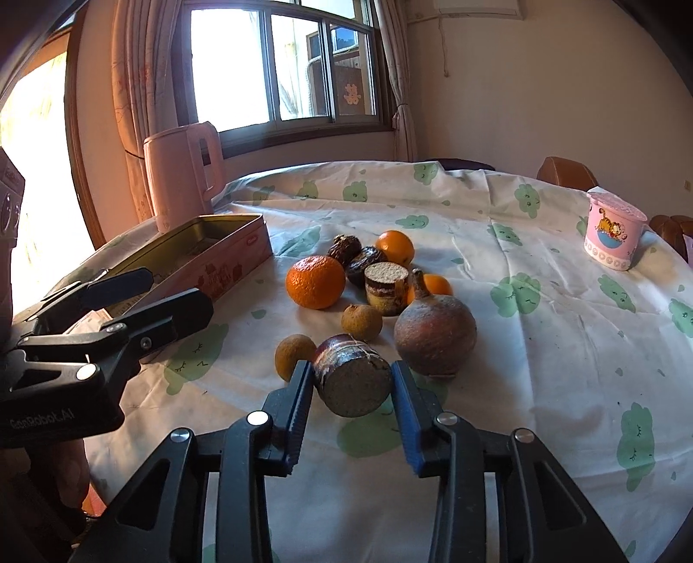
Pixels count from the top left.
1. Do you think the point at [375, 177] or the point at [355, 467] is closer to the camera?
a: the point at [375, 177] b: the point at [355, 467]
b
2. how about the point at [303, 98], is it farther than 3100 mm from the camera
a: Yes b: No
b
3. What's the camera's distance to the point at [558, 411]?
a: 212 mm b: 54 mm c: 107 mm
c
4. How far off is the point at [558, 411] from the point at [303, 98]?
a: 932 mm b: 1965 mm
b
